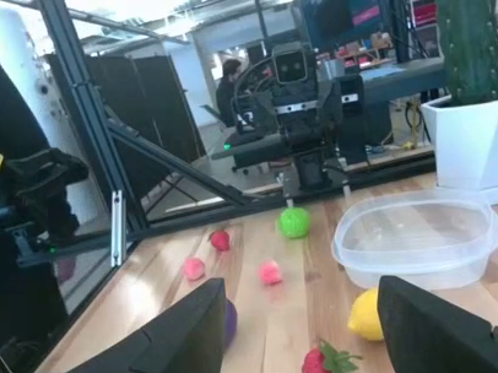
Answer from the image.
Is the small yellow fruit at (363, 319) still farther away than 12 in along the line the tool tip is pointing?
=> Nope.
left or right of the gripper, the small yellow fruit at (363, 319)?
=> From what I can see, right.
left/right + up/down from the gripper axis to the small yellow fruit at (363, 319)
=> You'd move 2.9 in to the right and 5.7 in down.
